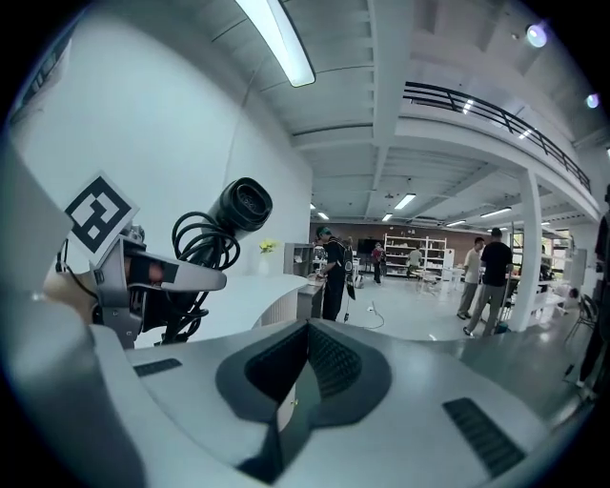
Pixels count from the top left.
the hair dryer at (242, 206) depth from viewpoint - 0.5 ft
closest to lens, the surface at (393, 226) or the surface at (387, 127) - the surface at (387, 127)
the surface at (435, 217) depth from viewpoint - 13.1 ft
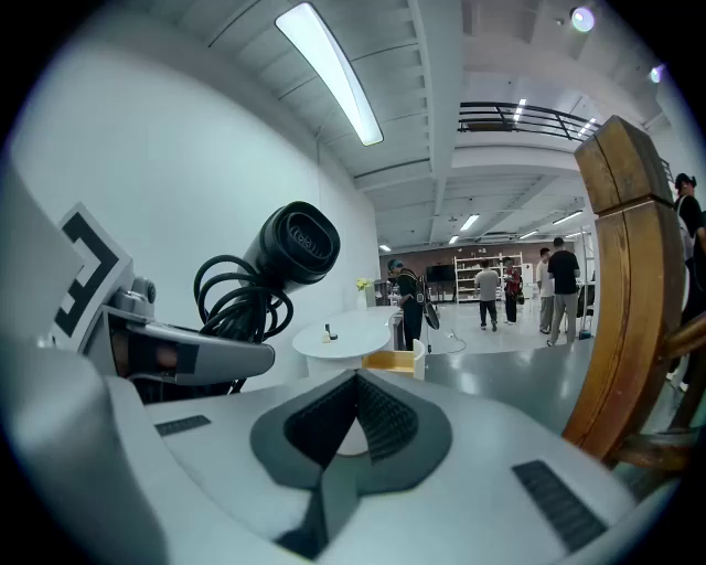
the surface at (348, 322) depth from viewpoint - 3.8 ft
closest to lens, the surface at (452, 187) or the dryer at (291, 245) - the dryer at (291, 245)
the surface at (354, 247) depth from viewpoint - 6.8 ft
